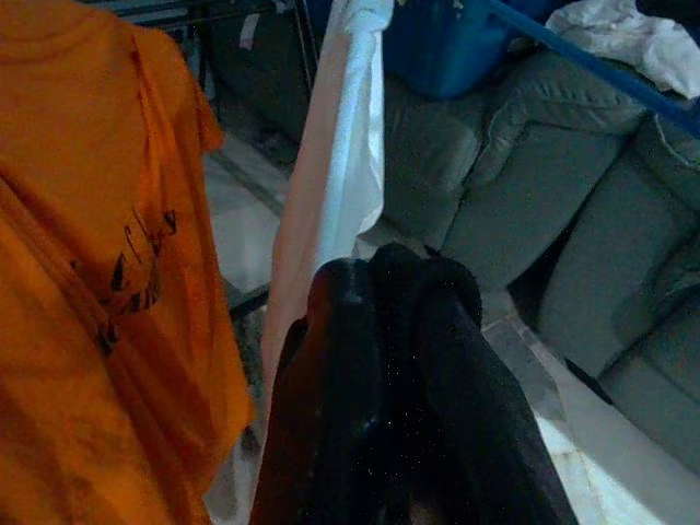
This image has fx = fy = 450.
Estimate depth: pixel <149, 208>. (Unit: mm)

258 mm

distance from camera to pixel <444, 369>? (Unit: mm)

61 mm

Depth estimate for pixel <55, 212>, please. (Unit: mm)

175 mm

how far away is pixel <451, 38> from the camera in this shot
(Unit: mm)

668 mm

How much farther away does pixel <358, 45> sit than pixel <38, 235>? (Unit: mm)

54 mm

